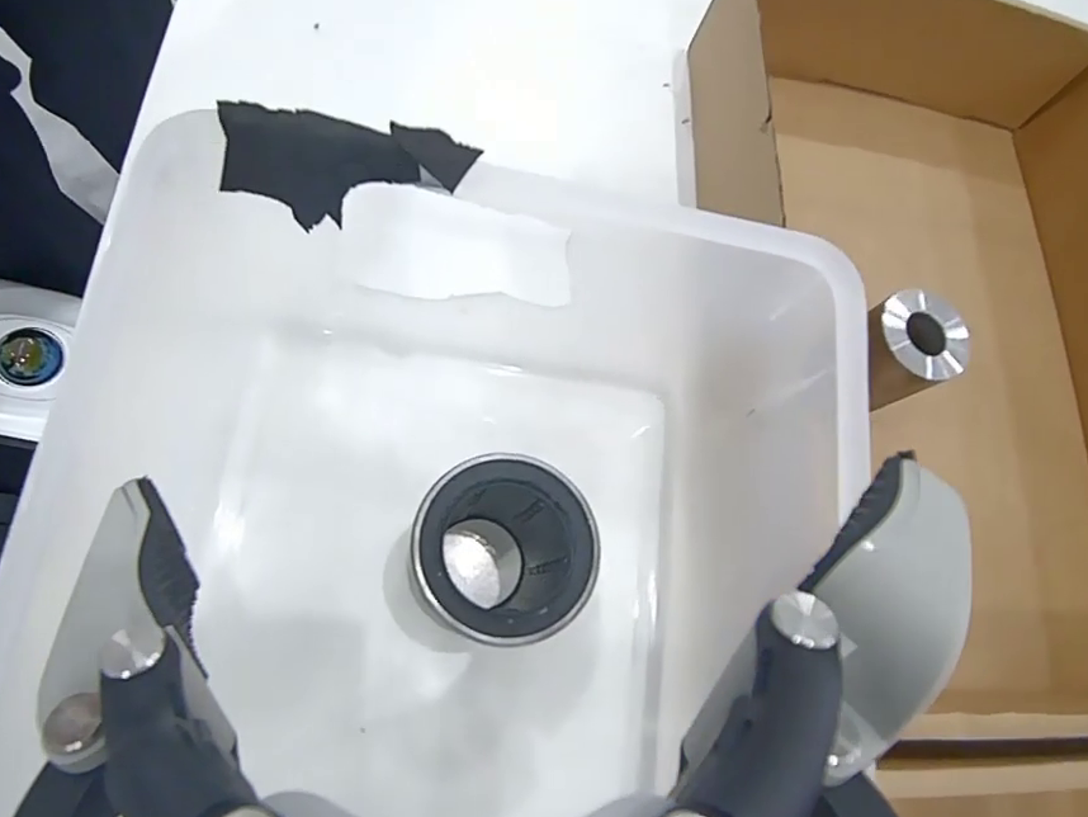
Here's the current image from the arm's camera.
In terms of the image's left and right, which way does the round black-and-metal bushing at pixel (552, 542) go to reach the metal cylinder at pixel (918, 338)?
right
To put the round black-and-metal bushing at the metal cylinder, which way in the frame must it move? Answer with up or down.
up
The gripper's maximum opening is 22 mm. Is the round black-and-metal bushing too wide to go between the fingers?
Yes
